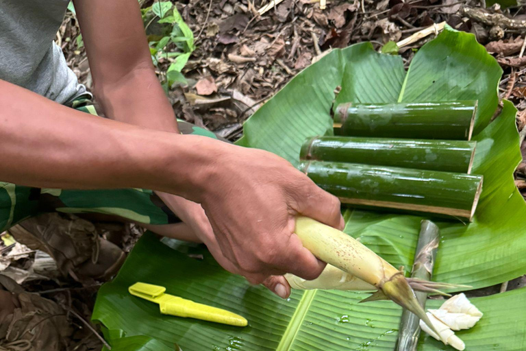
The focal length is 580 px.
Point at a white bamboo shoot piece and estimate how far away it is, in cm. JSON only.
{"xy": [455, 319], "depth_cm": 63.8}
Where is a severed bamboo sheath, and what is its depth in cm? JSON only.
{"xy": [398, 187], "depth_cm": 74.7}
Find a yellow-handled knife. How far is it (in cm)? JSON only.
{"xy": [184, 306], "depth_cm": 71.3}
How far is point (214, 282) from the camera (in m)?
0.749
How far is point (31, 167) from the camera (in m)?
0.479
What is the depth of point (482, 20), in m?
0.972
